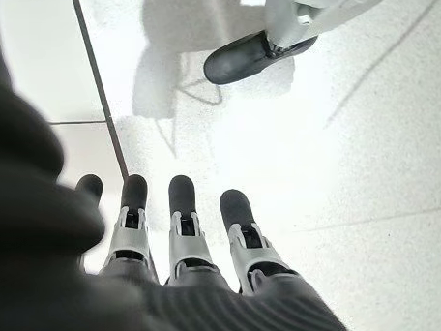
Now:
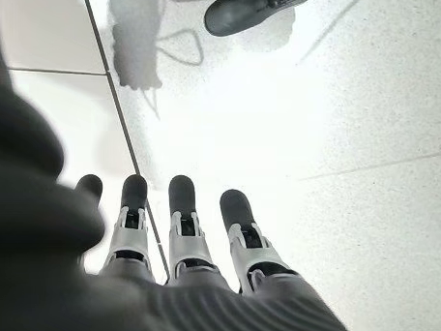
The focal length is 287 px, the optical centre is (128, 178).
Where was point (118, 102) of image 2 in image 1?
[119, 145]
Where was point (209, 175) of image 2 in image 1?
[212, 222]
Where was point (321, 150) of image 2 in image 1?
[330, 199]
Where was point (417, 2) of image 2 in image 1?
[420, 51]
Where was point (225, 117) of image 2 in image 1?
[227, 163]
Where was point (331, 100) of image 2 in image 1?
[336, 147]
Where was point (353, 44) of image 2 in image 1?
[356, 92]
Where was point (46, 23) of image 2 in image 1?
[46, 72]
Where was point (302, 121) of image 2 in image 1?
[307, 168]
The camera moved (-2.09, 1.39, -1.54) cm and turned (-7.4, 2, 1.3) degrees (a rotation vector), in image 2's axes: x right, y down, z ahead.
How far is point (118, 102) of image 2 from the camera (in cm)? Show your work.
Match in image 1: (119, 145)
Lens distortion: small
Corrected for the turn = (119, 145) rotated by (7.4, -2, -1.3) degrees = (107, 107)
Shift in x = 107 − 118 = -11 px
Pixels from centre = 107 − 128 = -21 px
Depth = (focal length × move right − pixels from centre × move ahead) ÷ shift = (287 × (-2.09) − (-21) × (-1.54)) ÷ (-11) = (-599.83 − 32.34) ÷ (-11) = -632.17 ÷ (-11) = 57.5 cm
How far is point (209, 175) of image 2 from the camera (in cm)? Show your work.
Match in image 1: (212, 222)
Lens distortion: small
Corrected for the turn = (212, 222) rotated by (7.4, -2, -1.3) degrees = (201, 183)
Shift in x = 201 − 209 = -8 px, too small to triangulate
Estimated depth ≈ 59.0 cm
